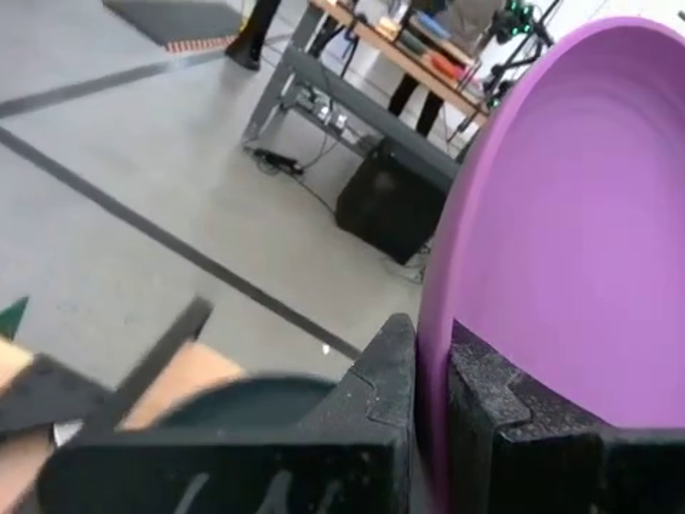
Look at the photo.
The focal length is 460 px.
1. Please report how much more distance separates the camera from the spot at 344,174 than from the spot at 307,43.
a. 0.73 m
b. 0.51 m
b
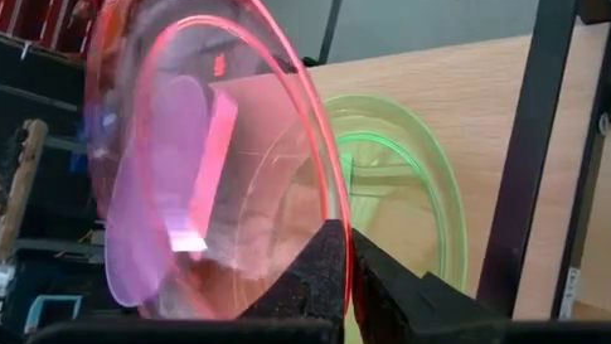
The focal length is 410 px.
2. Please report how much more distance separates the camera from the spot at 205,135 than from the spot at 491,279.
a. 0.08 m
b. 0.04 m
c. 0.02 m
b
